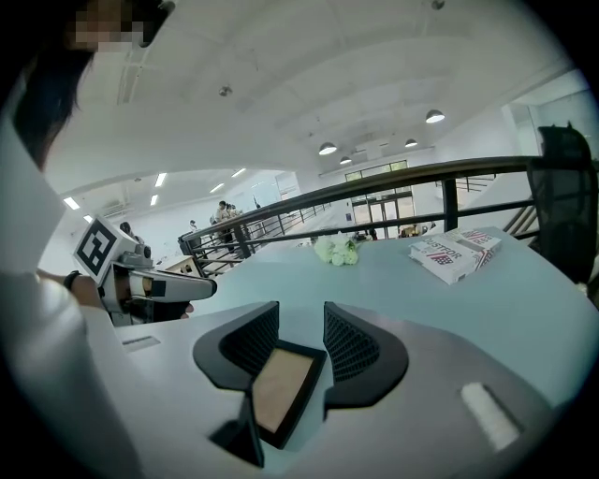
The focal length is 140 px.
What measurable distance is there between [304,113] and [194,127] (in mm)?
2719

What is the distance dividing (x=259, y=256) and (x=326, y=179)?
6.061 metres

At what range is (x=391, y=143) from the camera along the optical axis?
423.6 cm

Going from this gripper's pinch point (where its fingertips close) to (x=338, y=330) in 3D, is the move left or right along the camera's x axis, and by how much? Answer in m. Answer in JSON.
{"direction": "right", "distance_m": 0.032}

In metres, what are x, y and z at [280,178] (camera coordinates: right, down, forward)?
(-0.725, -1.955, 4.935)

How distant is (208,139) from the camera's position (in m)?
2.074

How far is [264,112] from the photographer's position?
9.083ft

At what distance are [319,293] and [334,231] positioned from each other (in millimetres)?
450

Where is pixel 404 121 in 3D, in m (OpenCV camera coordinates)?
(3.507, -3.707, 3.312)

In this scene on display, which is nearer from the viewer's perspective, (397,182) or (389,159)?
(397,182)

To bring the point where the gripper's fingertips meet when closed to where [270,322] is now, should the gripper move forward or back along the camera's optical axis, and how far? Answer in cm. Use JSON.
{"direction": "back", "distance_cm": 2.0}

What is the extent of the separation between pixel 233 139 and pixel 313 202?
2.949 meters

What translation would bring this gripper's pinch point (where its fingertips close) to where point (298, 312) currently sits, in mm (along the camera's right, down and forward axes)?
(2, 130, 184)

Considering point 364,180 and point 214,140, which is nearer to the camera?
point 364,180

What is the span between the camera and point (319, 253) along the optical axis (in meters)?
0.506

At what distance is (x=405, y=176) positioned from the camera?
48.0 centimetres

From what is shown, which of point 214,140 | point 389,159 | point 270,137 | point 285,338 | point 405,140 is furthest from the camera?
point 389,159

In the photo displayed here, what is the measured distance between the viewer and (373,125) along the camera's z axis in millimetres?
3750

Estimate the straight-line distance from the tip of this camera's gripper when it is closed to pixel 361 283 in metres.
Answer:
0.283

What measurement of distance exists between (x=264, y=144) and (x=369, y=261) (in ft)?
12.813

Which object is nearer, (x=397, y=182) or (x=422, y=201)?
(x=397, y=182)

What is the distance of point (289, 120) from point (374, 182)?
13.023ft

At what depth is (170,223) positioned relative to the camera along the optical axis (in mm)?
3845

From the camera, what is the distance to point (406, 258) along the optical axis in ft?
1.145

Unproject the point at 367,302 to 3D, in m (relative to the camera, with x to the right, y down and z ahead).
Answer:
(0.140, 0.149, 0.259)

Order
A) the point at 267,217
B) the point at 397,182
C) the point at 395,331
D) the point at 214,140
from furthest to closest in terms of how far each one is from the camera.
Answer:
1. the point at 214,140
2. the point at 267,217
3. the point at 397,182
4. the point at 395,331

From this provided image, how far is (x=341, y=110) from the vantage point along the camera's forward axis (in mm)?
3107
